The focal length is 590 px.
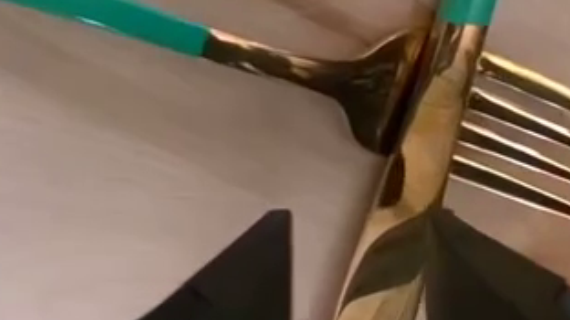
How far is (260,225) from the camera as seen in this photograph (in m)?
0.09

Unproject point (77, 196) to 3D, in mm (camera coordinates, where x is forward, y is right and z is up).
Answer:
(108, -37, -6)

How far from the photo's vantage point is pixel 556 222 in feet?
0.45

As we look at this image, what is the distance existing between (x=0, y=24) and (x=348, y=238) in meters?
0.08

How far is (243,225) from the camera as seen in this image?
11.8cm

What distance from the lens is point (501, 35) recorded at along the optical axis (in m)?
0.11

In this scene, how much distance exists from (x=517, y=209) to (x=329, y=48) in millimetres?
60

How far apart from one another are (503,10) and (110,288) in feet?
0.30

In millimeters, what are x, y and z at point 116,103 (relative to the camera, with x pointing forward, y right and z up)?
(102, -29, 10)

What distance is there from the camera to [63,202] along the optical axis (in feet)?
0.35

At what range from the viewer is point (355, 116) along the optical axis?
0.11m

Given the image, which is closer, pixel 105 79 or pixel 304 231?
pixel 105 79

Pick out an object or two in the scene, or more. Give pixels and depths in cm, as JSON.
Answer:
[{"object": "knife", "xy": [428, 154], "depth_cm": 11.3}, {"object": "fork", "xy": [377, 92], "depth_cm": 10.9}]

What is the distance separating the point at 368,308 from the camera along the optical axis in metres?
0.12

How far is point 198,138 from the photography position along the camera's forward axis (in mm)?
108
